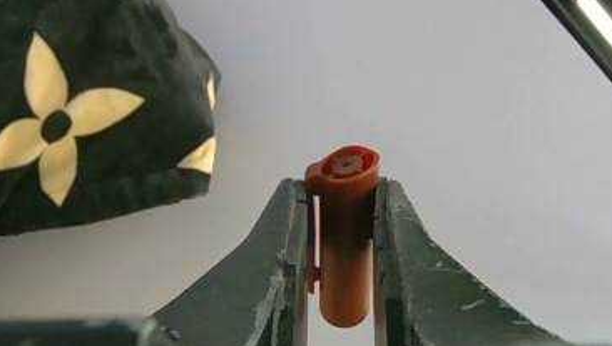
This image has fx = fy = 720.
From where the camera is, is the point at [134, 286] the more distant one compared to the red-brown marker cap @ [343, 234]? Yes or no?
Yes

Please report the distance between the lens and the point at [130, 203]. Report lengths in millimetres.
773 mm

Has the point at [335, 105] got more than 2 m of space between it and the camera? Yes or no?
No

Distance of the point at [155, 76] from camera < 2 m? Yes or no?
Yes

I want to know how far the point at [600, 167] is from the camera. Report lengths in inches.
35.7 in

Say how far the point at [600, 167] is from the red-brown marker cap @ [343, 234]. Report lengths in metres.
0.841 m

